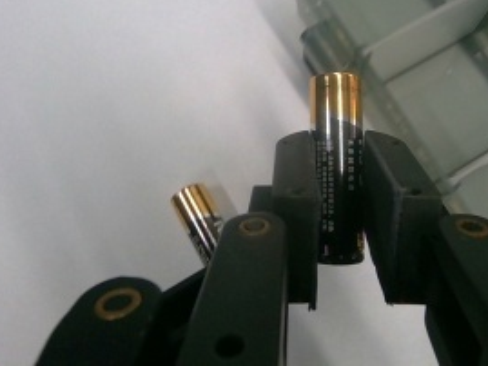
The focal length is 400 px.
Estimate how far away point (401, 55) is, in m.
0.145
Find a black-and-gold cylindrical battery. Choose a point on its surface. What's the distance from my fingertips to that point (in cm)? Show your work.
Where the fingertips would meet: pixel (331, 171), depth ≈ 11.2 cm
Black-and-gold cylindrical battery: pixel (334, 87), depth ≈ 9.7 cm
Ahead = object depth - fingertip depth = 9.7 - 11.2 = -1.5 cm
Right of the fingertips ≈ 0.0 cm
Down from the fingertips ≈ -2.1 cm
Distance = √(ahead² + right² + down²) = √((-1.5)² + 0.0² + (-2.1)²) = 2.6 cm
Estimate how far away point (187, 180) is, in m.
0.163
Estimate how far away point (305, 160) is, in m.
0.091
